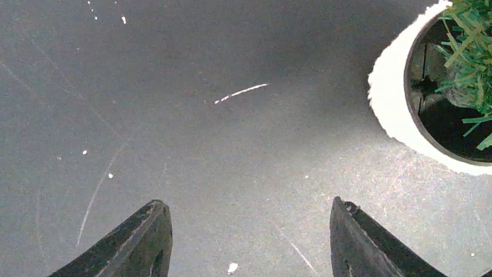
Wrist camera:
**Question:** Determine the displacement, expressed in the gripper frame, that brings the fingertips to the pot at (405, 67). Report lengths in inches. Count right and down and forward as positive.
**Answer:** +3.3, -0.4, +4.1

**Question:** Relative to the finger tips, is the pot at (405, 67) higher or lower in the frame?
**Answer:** higher

